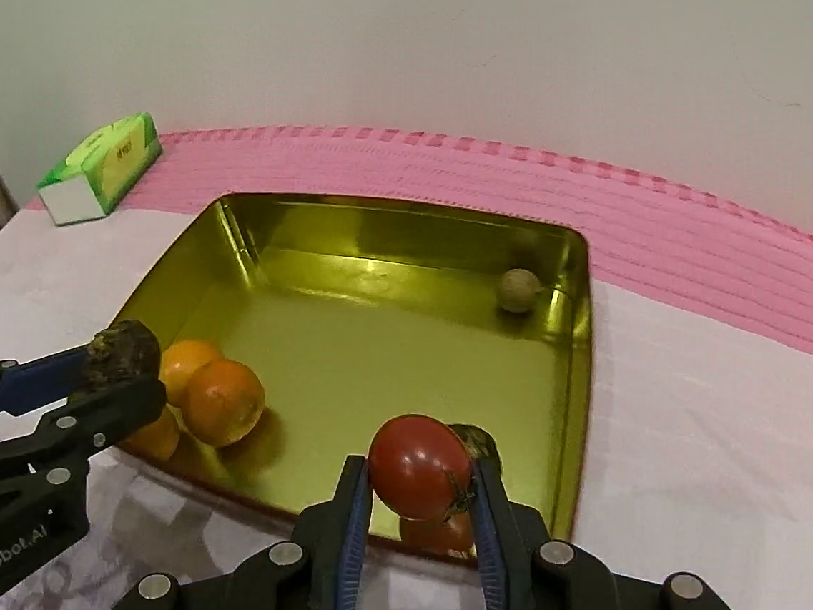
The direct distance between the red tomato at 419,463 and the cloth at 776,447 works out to 222 mm.
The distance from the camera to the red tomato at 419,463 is 108 mm.
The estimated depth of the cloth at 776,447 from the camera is 187 mm.
